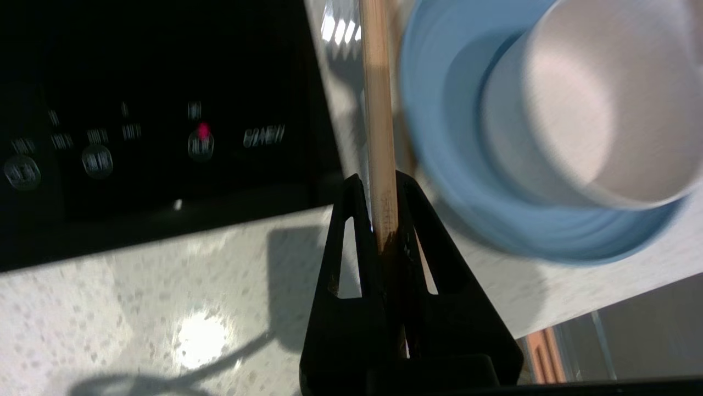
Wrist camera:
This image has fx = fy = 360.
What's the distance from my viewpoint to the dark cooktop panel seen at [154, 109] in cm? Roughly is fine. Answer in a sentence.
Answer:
The dark cooktop panel seen at [154, 109] appears at a camera distance of 21 cm.
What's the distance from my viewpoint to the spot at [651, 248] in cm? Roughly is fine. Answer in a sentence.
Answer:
The spot at [651, 248] appears at a camera distance of 25 cm.
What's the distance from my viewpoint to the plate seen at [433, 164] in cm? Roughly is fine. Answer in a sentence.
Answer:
The plate seen at [433, 164] appears at a camera distance of 21 cm.
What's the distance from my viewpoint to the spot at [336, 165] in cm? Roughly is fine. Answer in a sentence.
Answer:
The spot at [336, 165] appears at a camera distance of 22 cm.
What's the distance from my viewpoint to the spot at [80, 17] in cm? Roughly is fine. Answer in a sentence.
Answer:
The spot at [80, 17] appears at a camera distance of 21 cm.
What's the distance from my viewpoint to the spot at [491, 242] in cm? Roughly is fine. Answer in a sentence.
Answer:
The spot at [491, 242] appears at a camera distance of 23 cm.
